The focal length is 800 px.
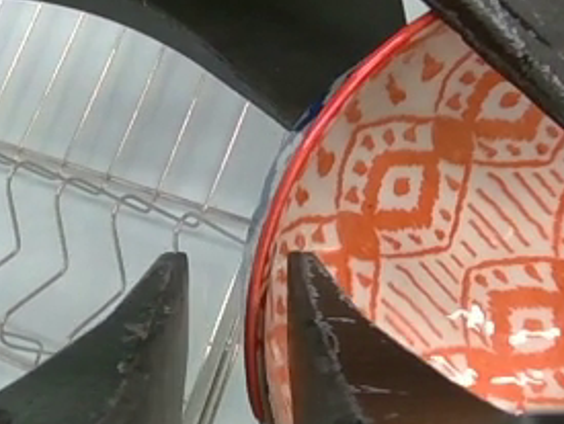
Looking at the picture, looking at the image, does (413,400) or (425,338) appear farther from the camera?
(425,338)

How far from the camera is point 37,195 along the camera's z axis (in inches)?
18.01

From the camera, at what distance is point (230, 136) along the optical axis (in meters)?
0.438

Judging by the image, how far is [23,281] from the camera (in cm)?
44.7

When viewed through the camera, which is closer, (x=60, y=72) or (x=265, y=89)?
(x=265, y=89)

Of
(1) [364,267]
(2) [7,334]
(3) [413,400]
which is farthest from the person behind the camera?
(2) [7,334]

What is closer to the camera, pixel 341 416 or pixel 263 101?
pixel 341 416

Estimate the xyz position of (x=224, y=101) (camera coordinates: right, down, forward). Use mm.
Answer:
(-33, -64, 444)

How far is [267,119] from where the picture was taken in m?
0.435

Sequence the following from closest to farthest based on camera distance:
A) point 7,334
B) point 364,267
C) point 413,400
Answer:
point 413,400
point 364,267
point 7,334

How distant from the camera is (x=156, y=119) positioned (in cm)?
45.1

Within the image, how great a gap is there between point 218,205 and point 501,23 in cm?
31.9

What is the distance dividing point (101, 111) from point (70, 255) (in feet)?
0.280

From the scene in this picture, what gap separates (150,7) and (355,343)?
0.113m

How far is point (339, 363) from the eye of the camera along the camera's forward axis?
96 millimetres

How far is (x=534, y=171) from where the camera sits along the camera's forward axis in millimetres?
182

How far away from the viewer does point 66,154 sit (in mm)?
459

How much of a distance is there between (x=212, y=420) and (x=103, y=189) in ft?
0.465

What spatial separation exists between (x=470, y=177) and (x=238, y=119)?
270 millimetres

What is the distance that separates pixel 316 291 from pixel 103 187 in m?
0.347

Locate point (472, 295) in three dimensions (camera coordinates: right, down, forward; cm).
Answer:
(4.3, 1.9, 18.8)

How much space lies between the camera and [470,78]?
165 millimetres

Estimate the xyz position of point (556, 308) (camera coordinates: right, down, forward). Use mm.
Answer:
(63, 22, 189)
